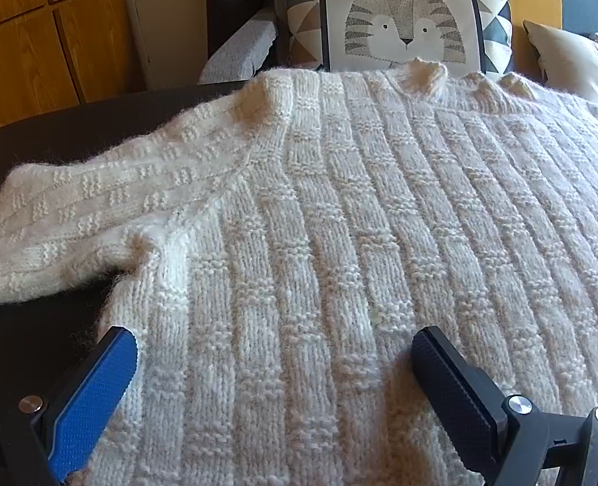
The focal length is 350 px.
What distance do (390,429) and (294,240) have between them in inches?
3.52

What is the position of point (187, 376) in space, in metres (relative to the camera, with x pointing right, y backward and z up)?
(-0.039, -0.114, -0.048)

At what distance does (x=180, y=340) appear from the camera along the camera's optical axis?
12.3cm

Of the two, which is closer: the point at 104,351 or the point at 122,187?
the point at 104,351

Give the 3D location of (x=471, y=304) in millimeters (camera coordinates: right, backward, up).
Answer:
(69, -127, -25)

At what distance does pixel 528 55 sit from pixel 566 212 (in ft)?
2.454

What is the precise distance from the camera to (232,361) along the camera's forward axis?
0.388 feet

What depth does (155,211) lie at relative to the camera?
0.171m

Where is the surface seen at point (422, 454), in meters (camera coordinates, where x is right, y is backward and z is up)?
(0.040, -0.092, -0.067)

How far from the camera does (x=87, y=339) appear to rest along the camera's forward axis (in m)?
0.131

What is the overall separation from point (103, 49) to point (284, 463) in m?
1.124

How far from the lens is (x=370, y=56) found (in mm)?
611

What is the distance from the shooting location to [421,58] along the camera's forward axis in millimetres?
598

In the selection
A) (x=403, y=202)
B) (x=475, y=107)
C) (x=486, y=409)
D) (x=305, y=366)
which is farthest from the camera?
(x=475, y=107)

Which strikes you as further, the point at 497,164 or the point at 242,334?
the point at 497,164

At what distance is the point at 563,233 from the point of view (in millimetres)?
147

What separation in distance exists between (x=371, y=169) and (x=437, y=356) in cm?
11.8

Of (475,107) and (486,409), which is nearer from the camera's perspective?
(486,409)

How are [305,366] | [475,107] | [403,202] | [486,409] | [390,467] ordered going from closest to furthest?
1. [486,409]
2. [390,467]
3. [305,366]
4. [403,202]
5. [475,107]

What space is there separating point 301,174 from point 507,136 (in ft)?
0.493

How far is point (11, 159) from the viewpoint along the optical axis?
0.265 m

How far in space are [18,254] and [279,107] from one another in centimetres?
18.9

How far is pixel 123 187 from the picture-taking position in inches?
7.21
